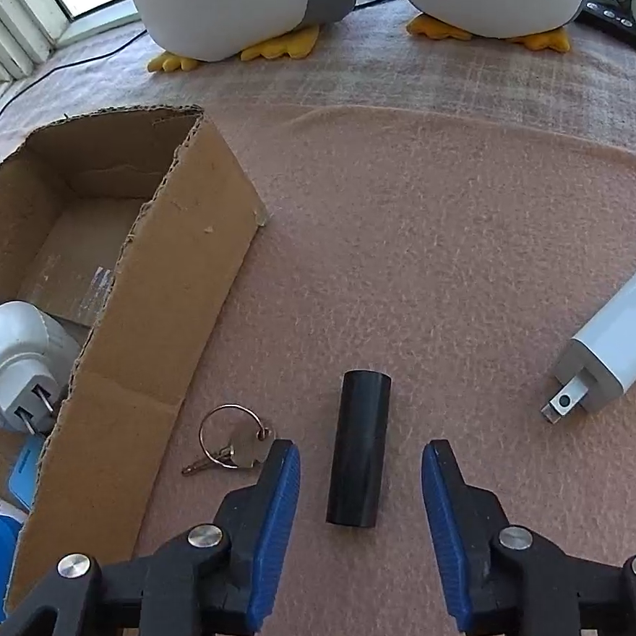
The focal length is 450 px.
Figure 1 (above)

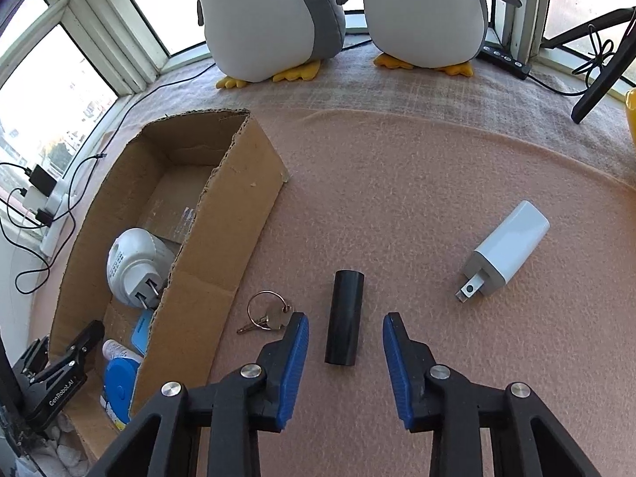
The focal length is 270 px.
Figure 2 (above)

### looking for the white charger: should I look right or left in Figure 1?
Right.

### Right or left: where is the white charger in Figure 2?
Right.

